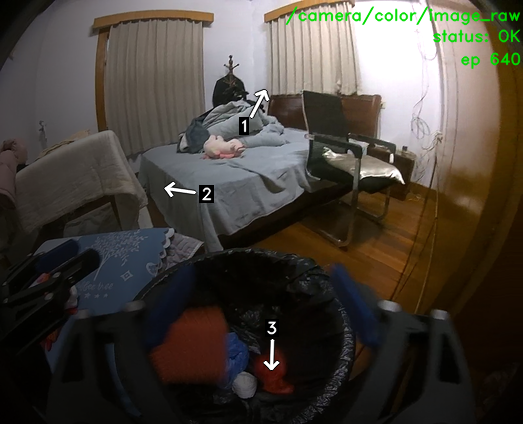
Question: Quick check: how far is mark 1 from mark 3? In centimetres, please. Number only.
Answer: 347

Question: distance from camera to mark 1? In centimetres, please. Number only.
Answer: 287

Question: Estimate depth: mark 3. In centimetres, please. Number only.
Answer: 27

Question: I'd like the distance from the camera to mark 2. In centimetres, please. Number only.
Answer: 132

